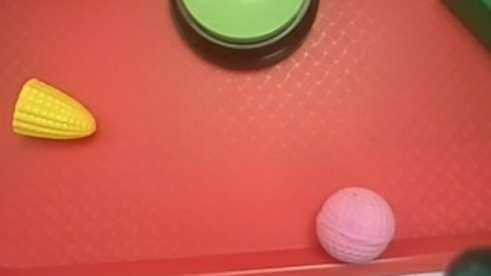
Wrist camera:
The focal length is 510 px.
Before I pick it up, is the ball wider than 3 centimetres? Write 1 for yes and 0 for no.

1

